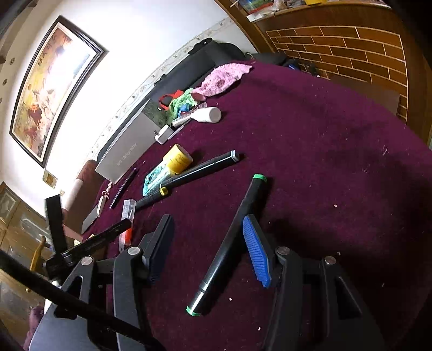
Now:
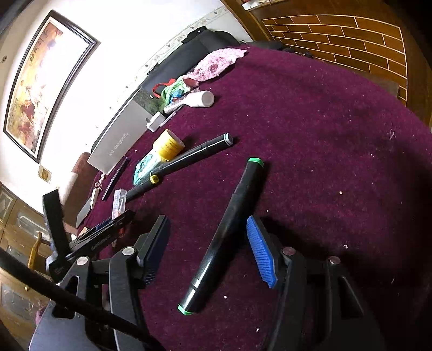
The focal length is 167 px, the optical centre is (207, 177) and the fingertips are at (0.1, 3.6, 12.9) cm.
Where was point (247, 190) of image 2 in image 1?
[251, 204]
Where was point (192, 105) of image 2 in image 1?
[199, 120]
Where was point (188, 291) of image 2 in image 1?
[196, 294]
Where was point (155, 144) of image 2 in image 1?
[164, 157]
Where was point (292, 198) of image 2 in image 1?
[291, 212]
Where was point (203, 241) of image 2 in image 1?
[211, 249]
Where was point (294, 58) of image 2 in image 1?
[298, 76]
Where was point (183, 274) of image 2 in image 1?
[190, 281]
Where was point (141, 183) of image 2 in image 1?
[151, 194]
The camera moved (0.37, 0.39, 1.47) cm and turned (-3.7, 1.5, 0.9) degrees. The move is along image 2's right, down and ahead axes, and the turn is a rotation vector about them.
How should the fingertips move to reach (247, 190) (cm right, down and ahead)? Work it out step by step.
In image 1: (251, 204)
Lens distortion: small
Corrected for the turn = (251, 204) rotated by (3.7, -1.5, -0.9) degrees = (246, 192)
Disparity in y = 192 − 190 = 2 px, too small to triangulate
Depth by eye ≈ 12.8 cm
Right of the camera = (x − centre x) × depth ÷ focal length = (247 − 207) × 12.8 ÷ 167 = 3.1 cm
Down from the camera = (y − centre y) × depth ÷ focal length = (190 − 177) × 12.8 ÷ 167 = 1.0 cm
From the fingertips = (right, down, depth) − fingertips = (3.1, 1.0, 12.8) − (0.1, 3.6, 12.9) = (3.0, -2.6, -0.1) cm
Would closing now pinch that exact spot? no
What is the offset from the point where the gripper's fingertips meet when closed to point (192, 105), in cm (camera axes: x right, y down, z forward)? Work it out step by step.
In image 1: (199, 120)
Lens distortion: small
Corrected for the turn = (199, 120) rotated by (3.7, -1.5, -0.9) degrees = (193, 108)
Disparity in y = 108 − 105 = 3 px, too small to triangulate
Depth by eye ≈ 30.1 cm
Right of the camera ≈ -3.0 cm
Down from the camera ≈ -13.8 cm
From the fingertips = (right, down, depth) − fingertips = (-3.0, -13.8, 30.1) − (0.1, 3.6, 12.9) = (-3.1, -17.4, 17.2) cm
Would closing now pinch that exact spot? no
